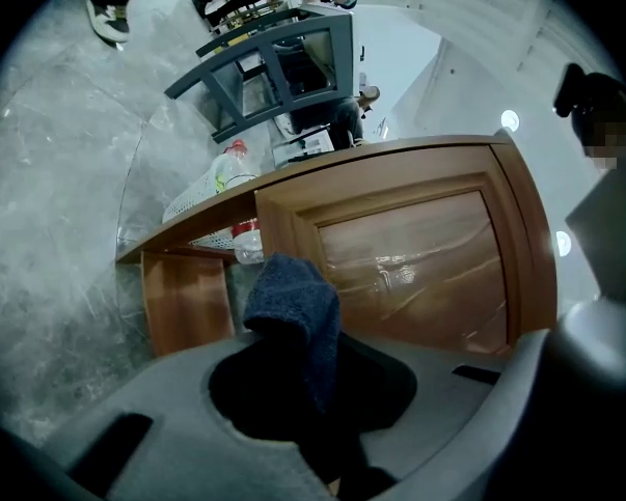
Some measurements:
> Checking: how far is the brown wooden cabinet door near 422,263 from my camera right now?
About 12.0 cm
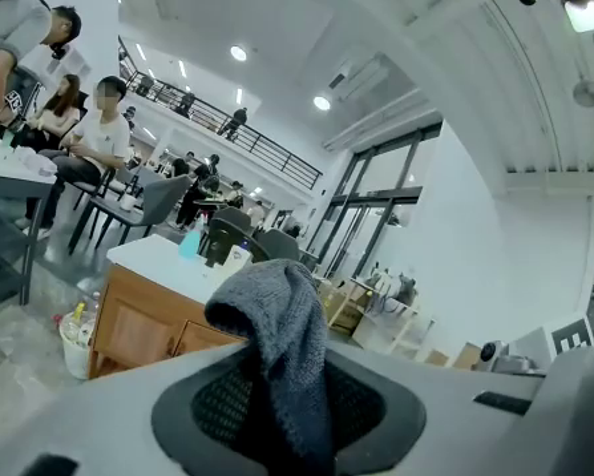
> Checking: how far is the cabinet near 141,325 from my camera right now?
About 50.5 cm
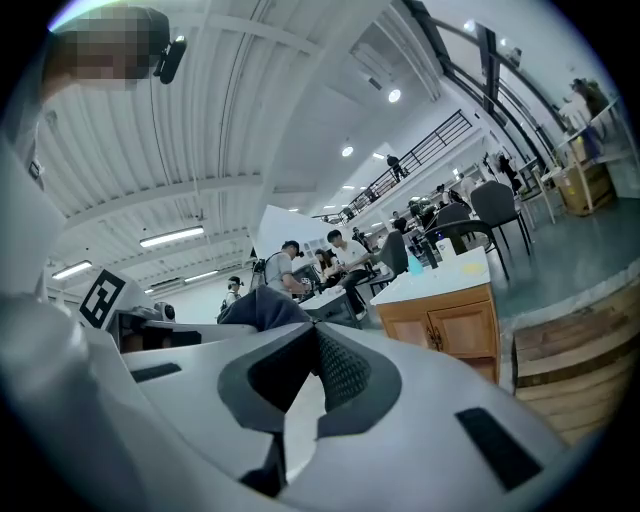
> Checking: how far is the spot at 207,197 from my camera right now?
About 217.7 cm
